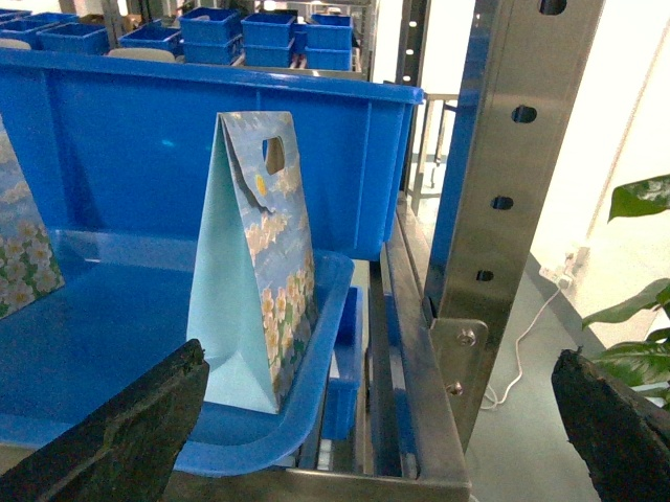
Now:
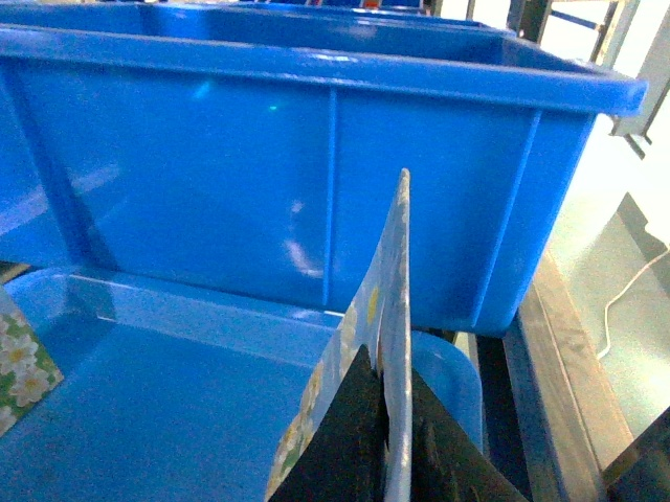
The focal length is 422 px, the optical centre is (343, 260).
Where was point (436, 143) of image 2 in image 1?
[318, 124]
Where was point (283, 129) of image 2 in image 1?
hidden
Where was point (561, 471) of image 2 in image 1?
[397, 301]
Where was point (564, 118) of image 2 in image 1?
[386, 108]
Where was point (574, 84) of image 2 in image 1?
[385, 88]
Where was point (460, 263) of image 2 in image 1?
[341, 203]
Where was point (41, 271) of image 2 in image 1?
hidden
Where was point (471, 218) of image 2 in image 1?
[344, 171]
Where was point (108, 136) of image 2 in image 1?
[112, 123]
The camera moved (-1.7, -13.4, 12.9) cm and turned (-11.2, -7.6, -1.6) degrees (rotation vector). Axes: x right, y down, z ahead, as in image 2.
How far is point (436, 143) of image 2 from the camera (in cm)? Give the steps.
In image 1: (318, 124)
Lens distortion: small
Corrected for the turn = (318, 124) rotated by (11.2, 7.6, 1.6) degrees = (380, 25)
Disparity in y = 25 − 143 = -118 px
Pixels from centre = 25 − 260 = -235 px
Depth = (focal length × move down − pixels from centre × move ahead) / disparity = (422 × (-13.4) − (-235) × 12.9) / (-118) = (-5654.8 − (-3031.5)) / (-118) = -2623.3 / (-118) = 22.2 cm
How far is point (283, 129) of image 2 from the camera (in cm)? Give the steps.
In image 1: hidden, so can't triangulate
Estimated depth ≈ 22.8 cm
